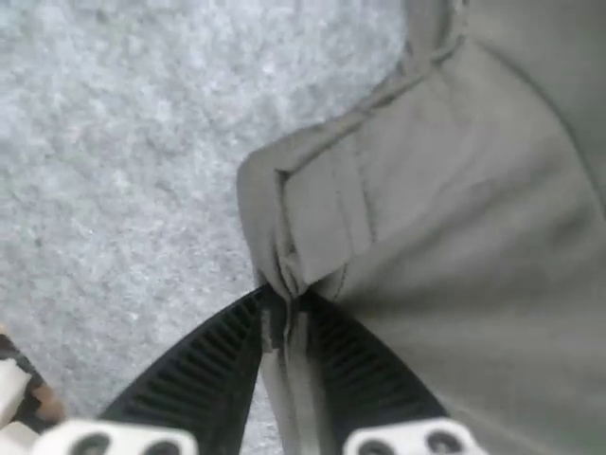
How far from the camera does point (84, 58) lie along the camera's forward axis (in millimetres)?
96

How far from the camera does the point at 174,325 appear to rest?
0.130 metres

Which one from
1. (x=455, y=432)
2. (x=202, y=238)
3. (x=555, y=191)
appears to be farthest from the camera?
(x=202, y=238)

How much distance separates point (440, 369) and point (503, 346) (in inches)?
0.70

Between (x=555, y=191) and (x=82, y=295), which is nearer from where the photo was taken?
(x=555, y=191)

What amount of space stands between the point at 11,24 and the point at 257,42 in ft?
0.183

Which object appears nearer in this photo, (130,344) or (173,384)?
(173,384)

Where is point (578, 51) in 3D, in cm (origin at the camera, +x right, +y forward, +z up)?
(5.1, 8.2, 3.4)

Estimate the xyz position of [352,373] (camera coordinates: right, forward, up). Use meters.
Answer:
(0.009, 0.094, -0.032)

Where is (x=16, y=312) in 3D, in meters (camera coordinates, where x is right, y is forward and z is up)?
(-0.092, 0.133, -0.026)

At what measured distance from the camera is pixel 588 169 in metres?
0.092

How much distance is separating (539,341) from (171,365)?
9.3cm

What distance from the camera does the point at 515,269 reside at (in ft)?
0.343

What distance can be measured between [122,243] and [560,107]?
0.111m

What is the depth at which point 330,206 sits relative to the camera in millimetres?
101

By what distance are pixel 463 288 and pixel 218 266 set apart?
2.58 inches

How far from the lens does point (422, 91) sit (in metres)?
0.089

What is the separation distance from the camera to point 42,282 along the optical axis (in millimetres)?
127

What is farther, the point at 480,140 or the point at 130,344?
the point at 130,344

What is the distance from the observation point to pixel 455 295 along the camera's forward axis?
0.359 ft

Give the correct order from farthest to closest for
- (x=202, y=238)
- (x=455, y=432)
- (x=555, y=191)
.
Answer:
(x=202, y=238)
(x=555, y=191)
(x=455, y=432)

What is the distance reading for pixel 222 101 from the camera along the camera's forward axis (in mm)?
97
